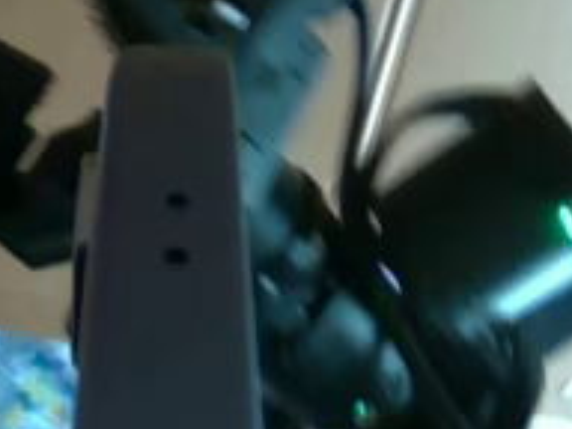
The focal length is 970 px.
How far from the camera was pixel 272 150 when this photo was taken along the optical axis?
256 mm

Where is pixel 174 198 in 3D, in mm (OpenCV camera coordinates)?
(-11, -2, 98)

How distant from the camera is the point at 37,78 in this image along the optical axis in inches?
12.45

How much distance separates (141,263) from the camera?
0.293 ft

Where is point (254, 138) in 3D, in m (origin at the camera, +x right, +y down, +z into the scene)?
(-0.009, -0.018, 0.248)

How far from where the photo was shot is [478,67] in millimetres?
948

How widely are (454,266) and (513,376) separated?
0.157 feet

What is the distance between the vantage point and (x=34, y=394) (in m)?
0.98

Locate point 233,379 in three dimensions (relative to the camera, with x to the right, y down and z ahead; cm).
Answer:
(-0.4, 1.4, 8.0)

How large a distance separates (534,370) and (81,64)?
2.164ft

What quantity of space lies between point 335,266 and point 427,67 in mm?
665

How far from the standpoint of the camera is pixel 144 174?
99 millimetres

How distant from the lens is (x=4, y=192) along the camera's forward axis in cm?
29.9

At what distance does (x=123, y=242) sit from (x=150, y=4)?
136 mm

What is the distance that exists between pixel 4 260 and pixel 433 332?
2.289 ft

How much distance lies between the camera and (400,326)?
1.018 feet

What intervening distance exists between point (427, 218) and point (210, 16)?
0.340 ft

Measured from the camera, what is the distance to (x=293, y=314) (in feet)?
0.97
